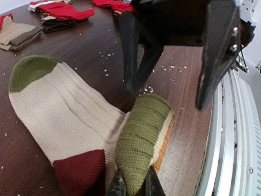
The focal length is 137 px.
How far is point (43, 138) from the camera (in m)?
0.104
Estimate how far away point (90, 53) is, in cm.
20.2
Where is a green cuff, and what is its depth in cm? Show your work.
Pixel: (142, 130)
Edges: (119, 136), (153, 150)
Size in the image = √((153 − 119)² + (150 − 136)²) = 37 px
Real size ≈ 2.6 cm
Depth = focal length × real size / size in the image = 137 × 2.6 / 37 = 9.6 cm
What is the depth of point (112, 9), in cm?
36.0
